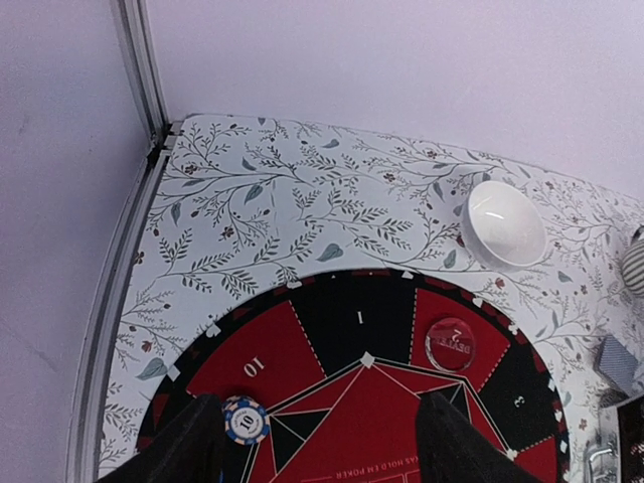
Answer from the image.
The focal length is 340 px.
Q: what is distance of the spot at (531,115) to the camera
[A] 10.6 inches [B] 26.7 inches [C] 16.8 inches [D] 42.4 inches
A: C
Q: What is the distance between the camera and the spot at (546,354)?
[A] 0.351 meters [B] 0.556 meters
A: A
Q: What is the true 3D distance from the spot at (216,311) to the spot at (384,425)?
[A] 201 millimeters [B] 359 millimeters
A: A
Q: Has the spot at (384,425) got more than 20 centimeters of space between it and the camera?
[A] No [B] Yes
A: B
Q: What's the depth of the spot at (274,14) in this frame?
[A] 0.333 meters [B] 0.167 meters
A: A
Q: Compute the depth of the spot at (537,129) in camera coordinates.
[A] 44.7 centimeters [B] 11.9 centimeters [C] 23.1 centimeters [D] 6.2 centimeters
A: A
